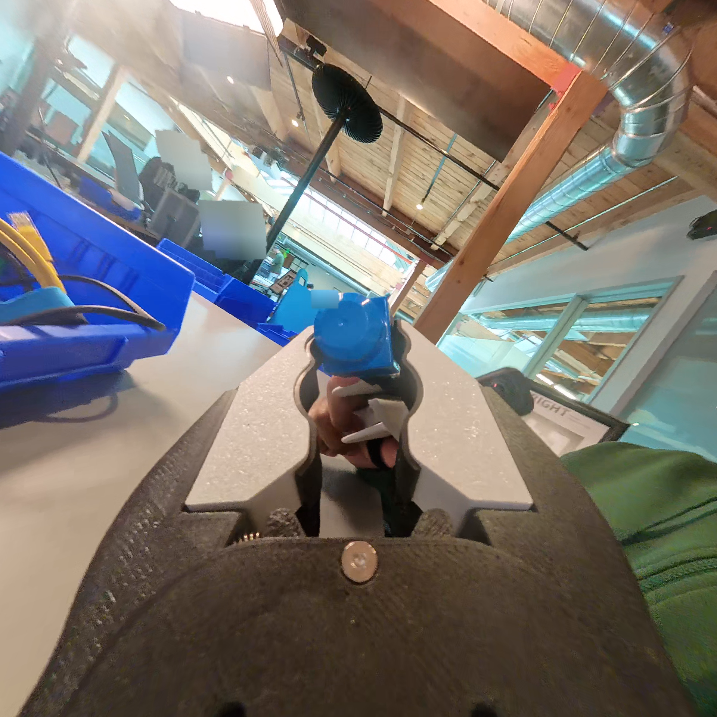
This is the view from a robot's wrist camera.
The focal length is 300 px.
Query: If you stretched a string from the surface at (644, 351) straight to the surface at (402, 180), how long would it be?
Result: Straight line: 14.3 ft.
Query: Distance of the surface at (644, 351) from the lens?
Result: Roughly 6.2 ft.
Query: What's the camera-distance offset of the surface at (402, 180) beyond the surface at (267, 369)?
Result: Depth difference is 16.0 ft.
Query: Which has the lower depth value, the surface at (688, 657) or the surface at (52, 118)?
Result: The surface at (688, 657) is nearer.
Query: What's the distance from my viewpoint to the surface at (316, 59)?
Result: 10.2 ft.
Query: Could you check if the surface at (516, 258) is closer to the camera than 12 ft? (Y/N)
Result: N.
